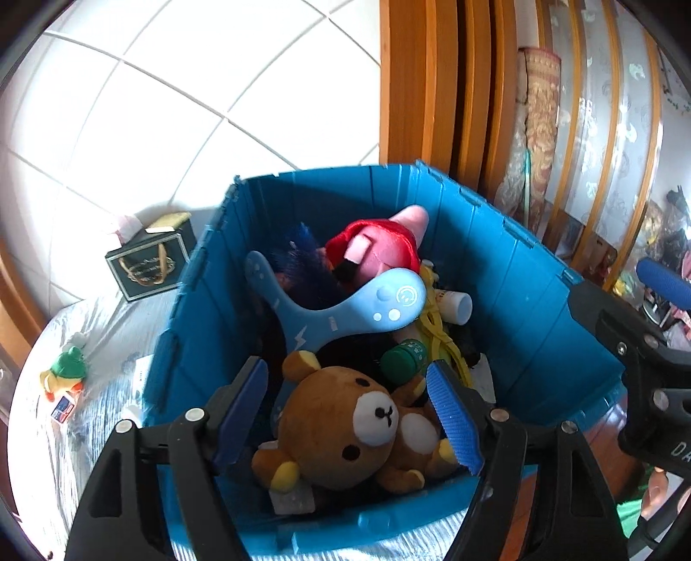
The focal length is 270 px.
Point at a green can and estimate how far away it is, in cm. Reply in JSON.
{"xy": [404, 360], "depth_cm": 27.6}
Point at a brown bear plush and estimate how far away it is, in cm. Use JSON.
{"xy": [346, 427], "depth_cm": 19.5}
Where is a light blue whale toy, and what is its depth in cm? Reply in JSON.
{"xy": [346, 302], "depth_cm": 26.6}
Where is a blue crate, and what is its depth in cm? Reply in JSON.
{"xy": [510, 276], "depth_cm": 30.8}
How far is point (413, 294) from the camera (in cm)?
24.0
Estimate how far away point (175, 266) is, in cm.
63.7
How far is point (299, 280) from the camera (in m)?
0.32
